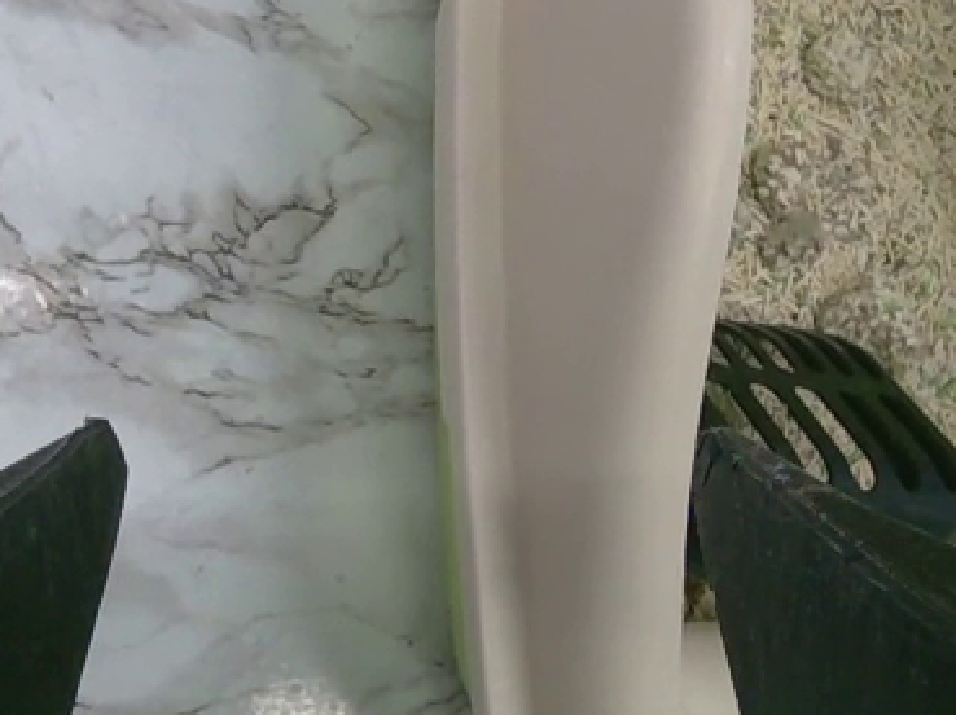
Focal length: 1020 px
What left-right shift would put the TCP in line with the scoop at [830, 431], in millimeters?
right: 112 millimetres

Does the TCP fall short of the scoop at [830, 431] after 170 millimetres along its heading?
nope

